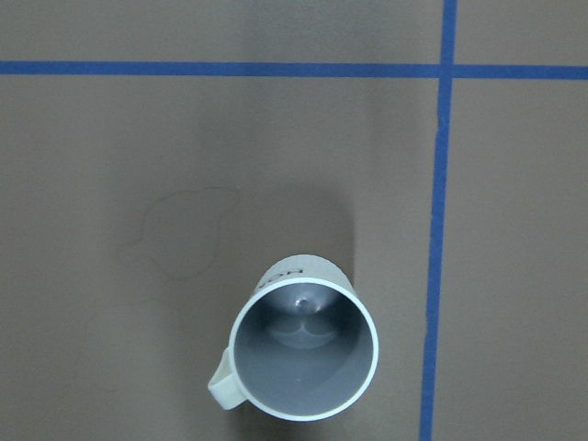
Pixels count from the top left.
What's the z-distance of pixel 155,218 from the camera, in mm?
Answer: That's 333 millimetres.
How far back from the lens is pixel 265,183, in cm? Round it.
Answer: It's about 33 centimetres away.
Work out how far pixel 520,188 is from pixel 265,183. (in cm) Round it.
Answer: Looks like 19 centimetres.
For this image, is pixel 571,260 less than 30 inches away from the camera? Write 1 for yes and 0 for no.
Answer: 1
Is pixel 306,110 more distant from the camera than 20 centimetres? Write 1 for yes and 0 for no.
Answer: 1
